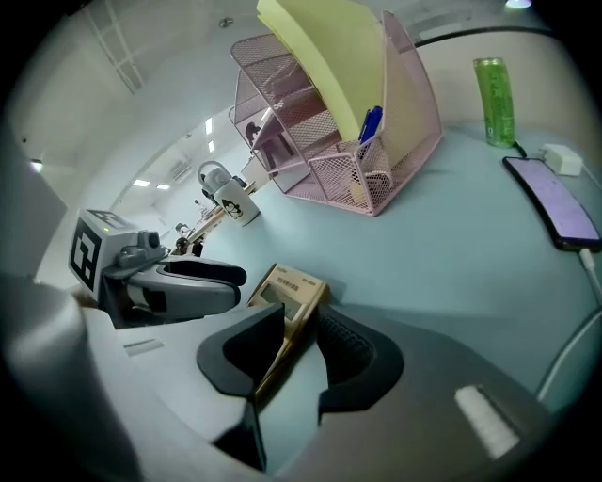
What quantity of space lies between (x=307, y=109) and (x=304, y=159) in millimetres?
73

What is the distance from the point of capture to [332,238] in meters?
0.172

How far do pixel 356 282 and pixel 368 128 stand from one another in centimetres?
14.9

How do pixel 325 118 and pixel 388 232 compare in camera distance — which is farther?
pixel 325 118

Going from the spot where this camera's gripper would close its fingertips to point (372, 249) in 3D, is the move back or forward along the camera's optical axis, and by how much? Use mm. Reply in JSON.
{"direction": "forward", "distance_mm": 22}

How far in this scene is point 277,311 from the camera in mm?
90

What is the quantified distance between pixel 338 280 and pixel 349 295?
2.0 centimetres

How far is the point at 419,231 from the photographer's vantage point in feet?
0.365

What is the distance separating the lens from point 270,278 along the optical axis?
0.493ft

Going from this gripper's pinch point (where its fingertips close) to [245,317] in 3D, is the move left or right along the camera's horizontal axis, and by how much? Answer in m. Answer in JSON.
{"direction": "left", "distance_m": 0.024}

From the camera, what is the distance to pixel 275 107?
143 mm

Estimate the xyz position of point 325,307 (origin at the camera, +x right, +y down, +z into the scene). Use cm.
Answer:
(1.7, 5.2, 9.5)

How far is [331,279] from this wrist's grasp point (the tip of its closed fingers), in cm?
4.4

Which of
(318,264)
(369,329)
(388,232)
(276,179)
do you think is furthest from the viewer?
(276,179)

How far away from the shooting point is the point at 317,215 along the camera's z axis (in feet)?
0.759

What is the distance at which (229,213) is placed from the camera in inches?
15.41

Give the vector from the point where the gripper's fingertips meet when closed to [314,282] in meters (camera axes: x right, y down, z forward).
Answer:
(0.017, -0.013, 0.010)

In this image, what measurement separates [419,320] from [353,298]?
5.2 cm

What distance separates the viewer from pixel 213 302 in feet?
0.338

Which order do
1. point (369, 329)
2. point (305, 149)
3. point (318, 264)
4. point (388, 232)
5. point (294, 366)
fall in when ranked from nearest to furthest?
1. point (369, 329)
2. point (294, 366)
3. point (388, 232)
4. point (318, 264)
5. point (305, 149)

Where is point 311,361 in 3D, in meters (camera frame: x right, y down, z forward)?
(0.007, 0.091, 0.084)

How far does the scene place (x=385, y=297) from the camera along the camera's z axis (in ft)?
0.304

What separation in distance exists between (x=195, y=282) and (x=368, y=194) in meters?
0.188

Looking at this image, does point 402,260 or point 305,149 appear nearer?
point 402,260

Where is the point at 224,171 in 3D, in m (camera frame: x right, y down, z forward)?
(-0.222, -0.182, 0.355)

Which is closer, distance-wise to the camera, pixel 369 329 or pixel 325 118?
pixel 369 329

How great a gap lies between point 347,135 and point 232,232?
1.385 ft
